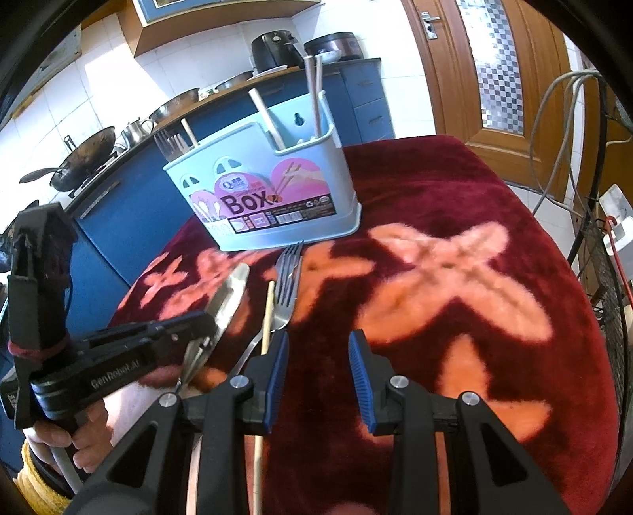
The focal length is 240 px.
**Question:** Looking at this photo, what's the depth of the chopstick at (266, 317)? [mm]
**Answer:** 184

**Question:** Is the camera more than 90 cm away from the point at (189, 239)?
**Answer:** no

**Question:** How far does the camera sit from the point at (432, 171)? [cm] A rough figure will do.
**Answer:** 29

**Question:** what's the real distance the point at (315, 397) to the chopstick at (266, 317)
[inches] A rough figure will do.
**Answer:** 3

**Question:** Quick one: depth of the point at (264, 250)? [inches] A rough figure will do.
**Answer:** 11

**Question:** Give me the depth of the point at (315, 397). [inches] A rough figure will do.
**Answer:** 5

